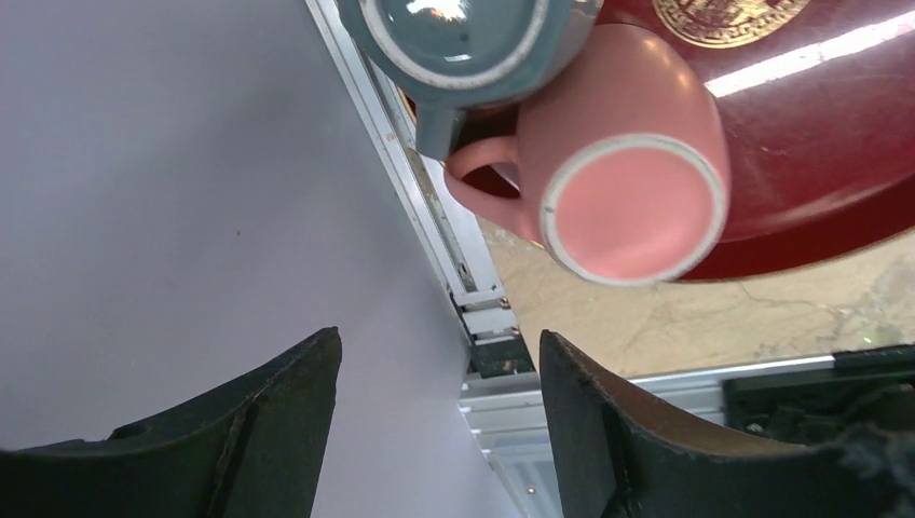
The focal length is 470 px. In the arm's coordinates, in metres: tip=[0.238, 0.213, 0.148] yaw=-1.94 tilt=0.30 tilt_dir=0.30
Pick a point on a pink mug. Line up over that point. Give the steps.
Pink mug: pixel (614, 148)
Going straight down, the gripper lands at: (488, 192)
Gap right in the picture ≈ 0.046 m
Gap up in the picture ≈ 0.055 m
Picture right, in the arm's axes = (cos(yaw), sin(yaw)) = (cos(-1.94), sin(-1.94)) = (-0.361, -0.933)
Picture up, in the arm's axes = (-sin(yaw), cos(yaw)) = (0.933, -0.361)
Move = gap right * picture right + gap up * picture up = 0.046 * (-0.361, -0.933) + 0.055 * (0.933, -0.361) = (0.035, -0.063) m
New position = tip + move = (0.238, 0.213) + (0.035, -0.063) = (0.273, 0.150) m
Distance to move = sqrt(0.035^2 + (-0.063)^2) = 0.072 m
Lined up to begin with (within 0.02 m)? 0.072 >= 0.02, so no
